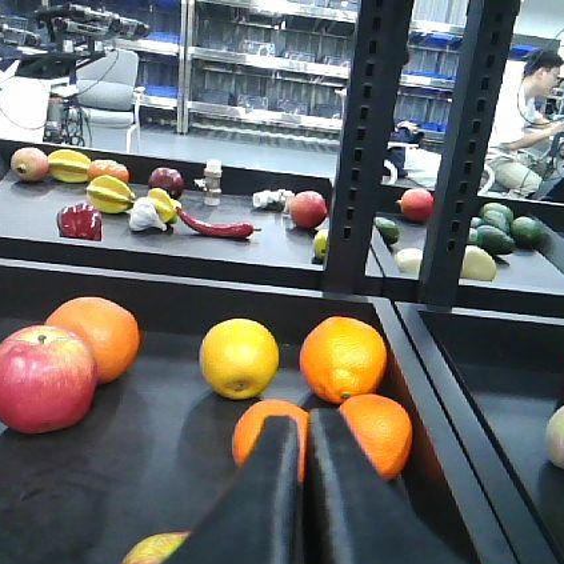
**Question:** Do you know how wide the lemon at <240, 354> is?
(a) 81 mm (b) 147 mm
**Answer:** (a)

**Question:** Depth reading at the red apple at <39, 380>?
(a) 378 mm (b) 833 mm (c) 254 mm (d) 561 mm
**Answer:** (d)

